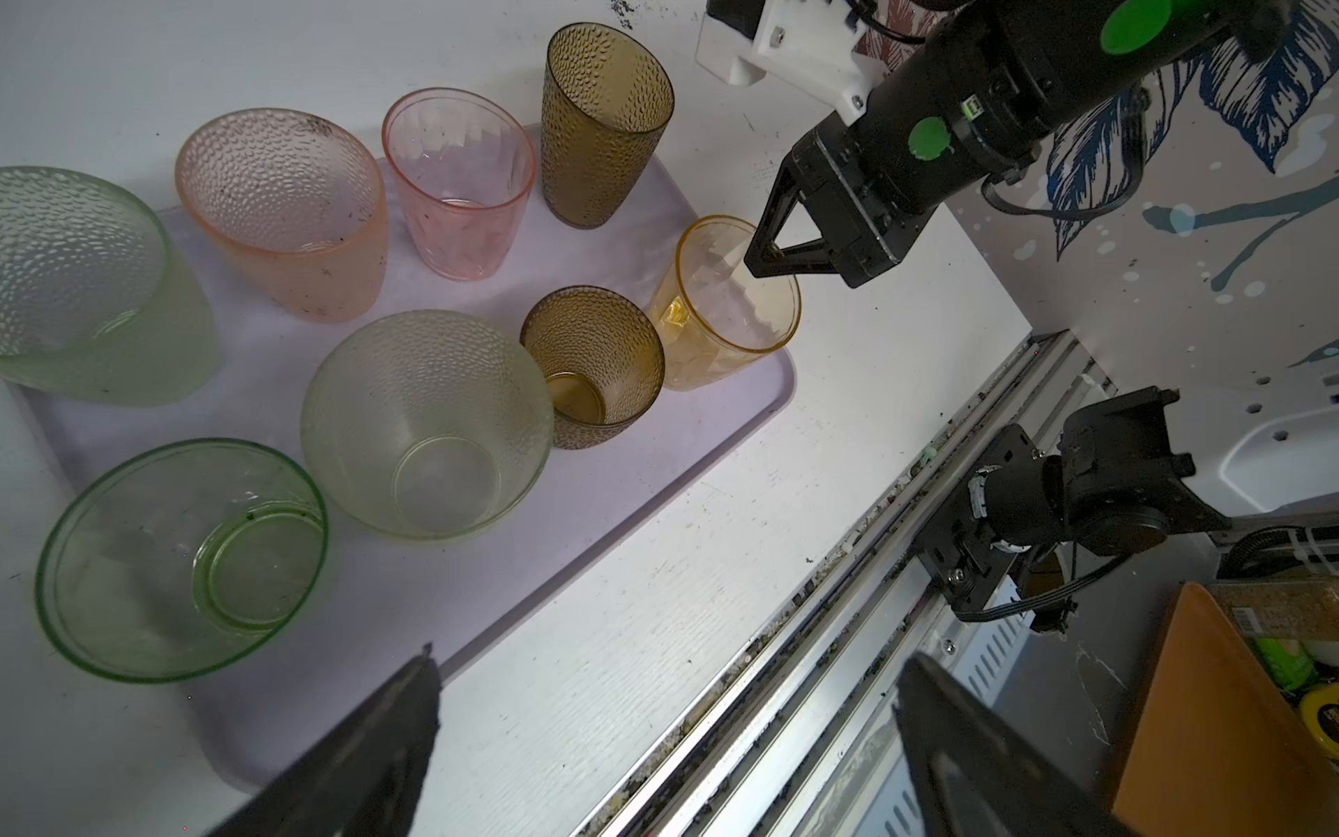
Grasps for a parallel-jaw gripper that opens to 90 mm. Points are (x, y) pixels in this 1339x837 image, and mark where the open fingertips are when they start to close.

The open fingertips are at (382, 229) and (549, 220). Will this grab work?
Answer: No

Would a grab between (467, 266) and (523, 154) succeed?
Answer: No

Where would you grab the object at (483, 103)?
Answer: [[375, 165], [541, 195]]

